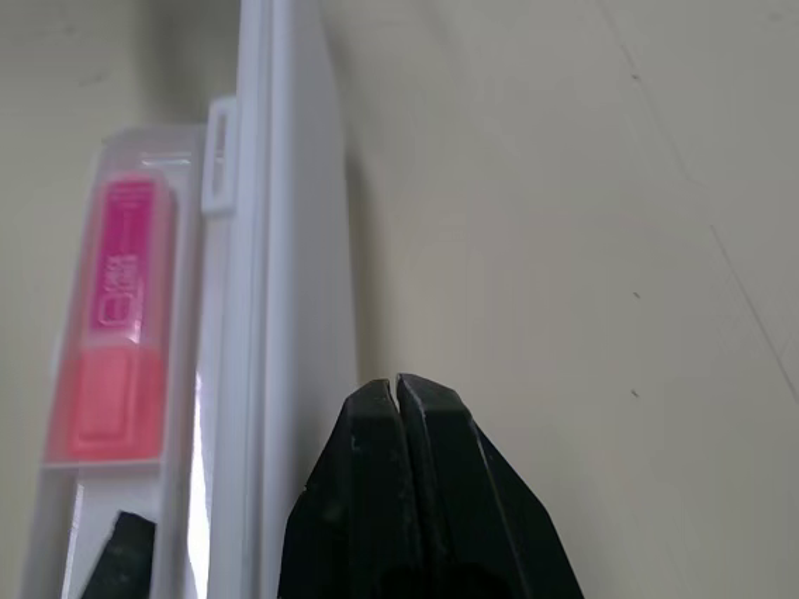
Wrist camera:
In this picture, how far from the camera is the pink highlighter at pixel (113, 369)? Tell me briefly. Close to 18 cm.
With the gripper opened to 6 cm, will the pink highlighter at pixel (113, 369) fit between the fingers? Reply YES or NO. YES
